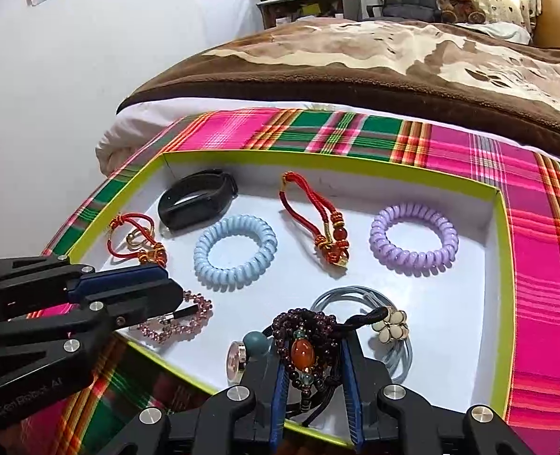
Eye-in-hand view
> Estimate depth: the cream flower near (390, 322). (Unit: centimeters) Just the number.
11.5
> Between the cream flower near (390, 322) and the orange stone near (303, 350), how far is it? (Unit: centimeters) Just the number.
4.3
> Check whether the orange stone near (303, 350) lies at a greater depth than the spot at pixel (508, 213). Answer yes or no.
no
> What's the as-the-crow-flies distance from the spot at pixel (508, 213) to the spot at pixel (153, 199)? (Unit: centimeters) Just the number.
29.8
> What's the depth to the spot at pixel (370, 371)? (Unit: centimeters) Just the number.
8.3
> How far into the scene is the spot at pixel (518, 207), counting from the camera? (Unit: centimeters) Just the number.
16.1
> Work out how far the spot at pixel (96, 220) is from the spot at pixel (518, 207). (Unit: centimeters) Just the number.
33.1
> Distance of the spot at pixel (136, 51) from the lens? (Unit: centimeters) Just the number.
124.1
